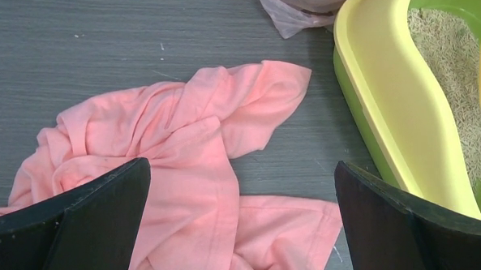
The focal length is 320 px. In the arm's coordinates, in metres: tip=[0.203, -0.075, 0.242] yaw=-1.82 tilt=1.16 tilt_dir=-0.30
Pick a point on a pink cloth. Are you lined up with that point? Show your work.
Pink cloth: pixel (219, 255)
Spot straight below the gripper: (219, 196)
Gap right in the picture: about 0.001 m
Gap up in the picture: about -0.058 m
Picture right, in the arm's axes = (cos(yaw), sin(yaw)) = (cos(-1.82), sin(-1.82)) = (-0.247, -0.969)
Picture up, in the arm's axes = (-sin(yaw), cos(yaw)) = (0.969, -0.247)
Move = gap right * picture right + gap up * picture up = 0.001 * (-0.247, -0.969) + (-0.058) * (0.969, -0.247) = (-0.056, 0.013) m
Goal = tip + move = (0.203, -0.075) + (-0.056, 0.013) = (0.147, -0.062) m
Length of the move = sqrt((-0.056)^2 + 0.013^2) = 0.057 m
Lined up (within 0.02 m)? 0.057 >= 0.02, so no
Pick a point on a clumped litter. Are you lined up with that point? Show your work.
Clumped litter: pixel (443, 37)
Spot straight below the gripper: (219, 196)
Gap right in the picture: about 0.317 m
Gap up in the picture: about 0.232 m
Picture right, in the arm's axes = (cos(yaw), sin(yaw)) = (cos(-1.82), sin(-1.82)) = (-0.247, -0.969)
Picture up, in the arm's axes = (-sin(yaw), cos(yaw)) = (0.969, -0.247)
Move = gap right * picture right + gap up * picture up = 0.317 * (-0.247, -0.969) + 0.232 * (0.969, -0.247) = (0.147, -0.364) m
Goal = tip + move = (0.203, -0.075) + (0.147, -0.364) = (0.350, -0.439) m
Length of the move = sqrt(0.147^2 + (-0.364)^2) = 0.393 m
Lined up (within 0.02 m)? 0.393 >= 0.02, so no
